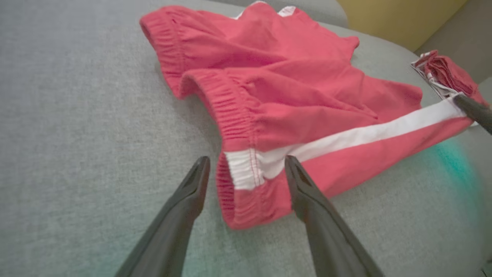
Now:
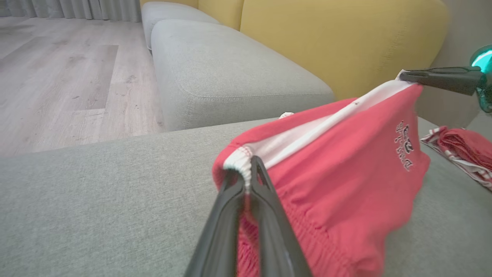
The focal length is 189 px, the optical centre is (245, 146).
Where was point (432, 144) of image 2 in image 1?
[420, 69]
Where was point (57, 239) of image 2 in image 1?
[84, 19]
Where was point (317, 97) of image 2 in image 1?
[330, 20]
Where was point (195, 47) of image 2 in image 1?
out of view
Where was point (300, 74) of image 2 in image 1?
out of view
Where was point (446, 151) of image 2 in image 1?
[429, 74]
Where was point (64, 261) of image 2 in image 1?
[91, 29]
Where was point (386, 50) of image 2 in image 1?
out of view
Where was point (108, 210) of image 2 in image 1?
[125, 14]
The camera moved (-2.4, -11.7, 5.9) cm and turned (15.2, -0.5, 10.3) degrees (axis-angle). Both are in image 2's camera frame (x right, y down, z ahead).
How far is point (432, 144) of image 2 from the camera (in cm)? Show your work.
Same point in image 1: (420, 69)
Lens distortion: too large to triangulate
Depth ≈ 34.8 cm
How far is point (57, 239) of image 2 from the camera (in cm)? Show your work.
Same point in image 1: (84, 19)
Lens distortion: too large to triangulate
Depth ≈ 13.8 cm
